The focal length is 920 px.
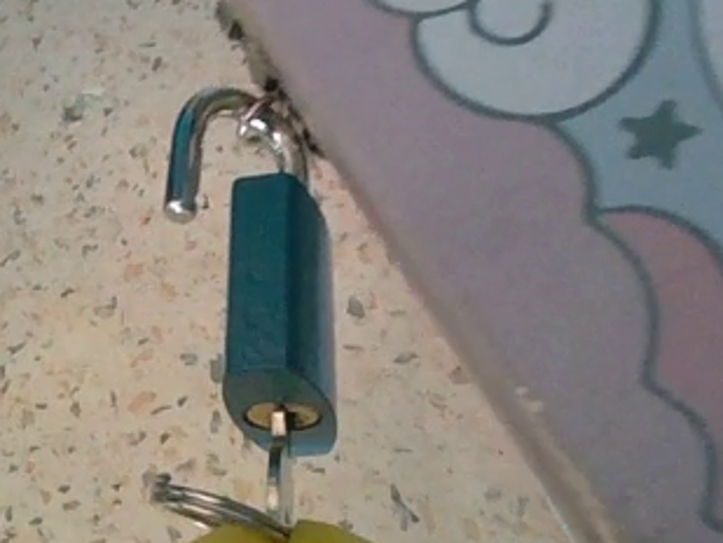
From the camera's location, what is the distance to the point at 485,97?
0.081 m

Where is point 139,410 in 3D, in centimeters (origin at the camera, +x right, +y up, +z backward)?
(-3.9, -2.5, -16.0)

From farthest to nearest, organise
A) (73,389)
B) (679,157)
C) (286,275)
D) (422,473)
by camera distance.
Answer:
1. (73,389)
2. (422,473)
3. (286,275)
4. (679,157)

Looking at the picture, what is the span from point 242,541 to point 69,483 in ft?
0.272

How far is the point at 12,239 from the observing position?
0.183 m

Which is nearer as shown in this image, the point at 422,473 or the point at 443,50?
the point at 443,50

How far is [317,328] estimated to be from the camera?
0.318 feet

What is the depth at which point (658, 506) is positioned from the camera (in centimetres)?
6.7

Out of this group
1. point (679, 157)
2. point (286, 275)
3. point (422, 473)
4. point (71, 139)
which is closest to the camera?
point (679, 157)

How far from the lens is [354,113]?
0.084 m

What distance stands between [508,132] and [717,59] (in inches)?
0.69

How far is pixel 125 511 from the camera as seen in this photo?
0.502ft

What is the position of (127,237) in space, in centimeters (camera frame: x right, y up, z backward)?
(-4.6, 0.7, -17.6)

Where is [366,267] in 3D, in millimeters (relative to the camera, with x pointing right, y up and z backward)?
(0, 1, -161)

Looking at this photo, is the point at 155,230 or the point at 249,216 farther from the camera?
the point at 155,230

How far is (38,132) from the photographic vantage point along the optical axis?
0.636 ft

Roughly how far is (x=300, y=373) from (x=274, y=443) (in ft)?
0.034

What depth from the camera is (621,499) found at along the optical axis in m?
0.067

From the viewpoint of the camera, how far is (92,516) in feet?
0.505

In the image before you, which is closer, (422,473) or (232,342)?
(232,342)

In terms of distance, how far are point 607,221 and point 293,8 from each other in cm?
3.8

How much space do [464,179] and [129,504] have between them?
3.94 inches
